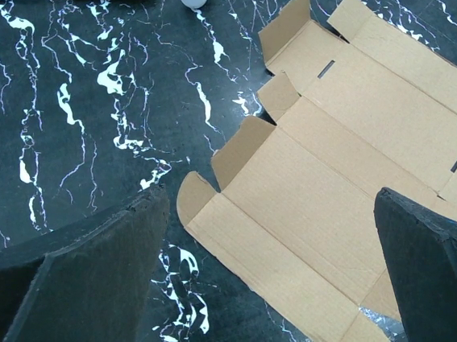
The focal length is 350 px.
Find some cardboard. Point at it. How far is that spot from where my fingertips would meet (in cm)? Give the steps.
Where the fingertips would meet: at (270, 193), depth ≈ 14.9 cm
Cardboard: at (380, 112), depth ≈ 38.4 cm
Ahead = object depth - fingertip depth = 38.4 - 14.9 = 23.5 cm
Right of the fingertips ≈ 11.8 cm
Down from the fingertips ≈ -6.2 cm
Distance = √(ahead² + right² + down²) = √(23.5² + 11.8² + (-6.2)²) = 27.0 cm
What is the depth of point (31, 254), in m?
0.07
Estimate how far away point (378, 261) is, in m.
0.34
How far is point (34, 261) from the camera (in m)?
0.07
